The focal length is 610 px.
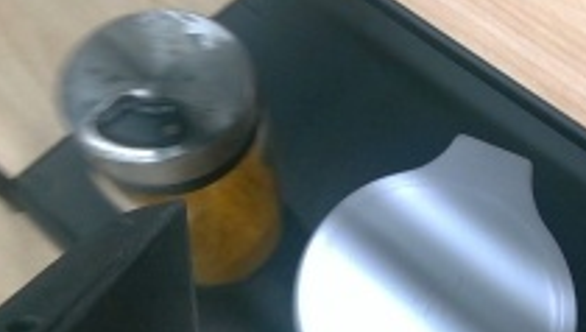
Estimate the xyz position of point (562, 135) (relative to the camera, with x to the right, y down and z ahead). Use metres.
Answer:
(0.175, -0.020, 0.374)

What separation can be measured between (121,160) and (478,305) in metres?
0.15

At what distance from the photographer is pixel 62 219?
14.73 inches

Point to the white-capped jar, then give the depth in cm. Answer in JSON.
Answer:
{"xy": [436, 297], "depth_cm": 18.7}

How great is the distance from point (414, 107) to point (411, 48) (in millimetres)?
48

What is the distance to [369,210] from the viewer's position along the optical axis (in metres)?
0.21

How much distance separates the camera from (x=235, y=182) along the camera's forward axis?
283 mm

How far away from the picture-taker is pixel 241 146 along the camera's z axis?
0.892 ft

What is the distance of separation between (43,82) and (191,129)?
209mm

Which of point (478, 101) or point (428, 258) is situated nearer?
point (428, 258)

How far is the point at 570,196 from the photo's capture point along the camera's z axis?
34.9cm

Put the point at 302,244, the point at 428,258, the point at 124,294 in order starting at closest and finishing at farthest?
the point at 124,294, the point at 428,258, the point at 302,244

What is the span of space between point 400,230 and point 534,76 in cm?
24.9

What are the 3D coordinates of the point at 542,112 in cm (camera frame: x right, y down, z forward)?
(16.4, -3.5, 38.0)

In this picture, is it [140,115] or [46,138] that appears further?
[46,138]

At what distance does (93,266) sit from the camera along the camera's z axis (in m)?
0.08

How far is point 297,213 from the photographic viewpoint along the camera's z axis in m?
0.36

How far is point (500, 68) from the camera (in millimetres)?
403
